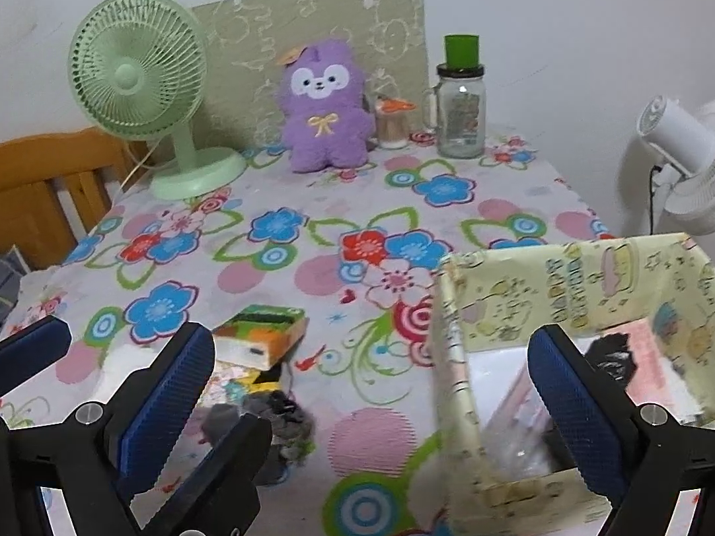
Q: So in this shot, is the purple plush toy right or left of the white floor fan?
A: left
Q: Given a 30 centimetres finger opening, is the purple plush toy too wide? (Y/N)
A: N
